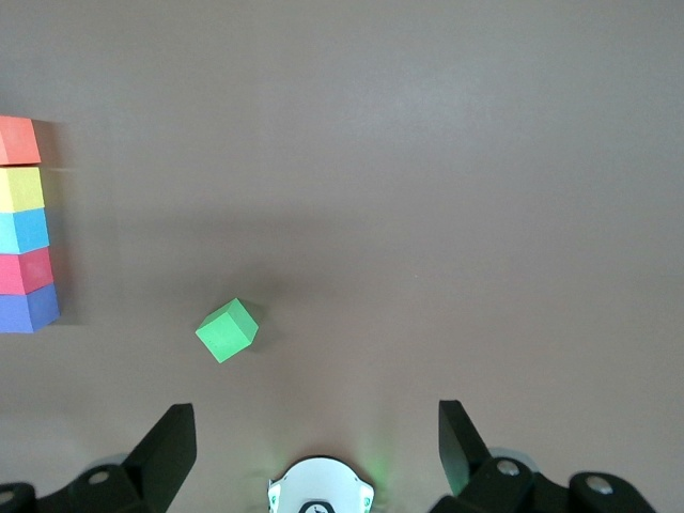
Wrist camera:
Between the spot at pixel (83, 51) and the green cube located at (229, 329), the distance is 17.2in.
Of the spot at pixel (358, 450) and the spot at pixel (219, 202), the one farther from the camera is the spot at pixel (358, 450).
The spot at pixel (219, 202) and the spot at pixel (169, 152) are 3.9in apart.
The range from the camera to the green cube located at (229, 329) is 23.8in.
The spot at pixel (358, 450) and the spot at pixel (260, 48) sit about 26.2in from each other.
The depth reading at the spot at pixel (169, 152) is 23.6in.
